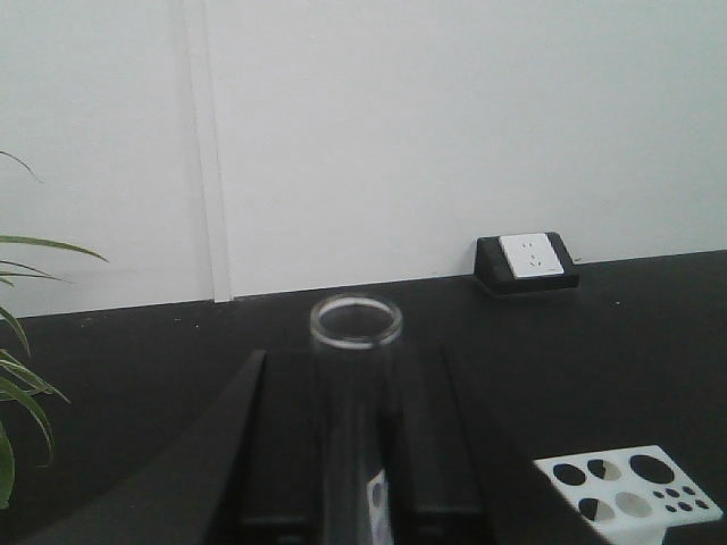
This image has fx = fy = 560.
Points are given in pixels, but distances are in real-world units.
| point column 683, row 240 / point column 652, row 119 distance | 25.2 cm |
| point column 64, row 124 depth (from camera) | 75.0 cm |
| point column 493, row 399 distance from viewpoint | 64.2 cm |
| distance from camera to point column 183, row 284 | 86.7 cm |
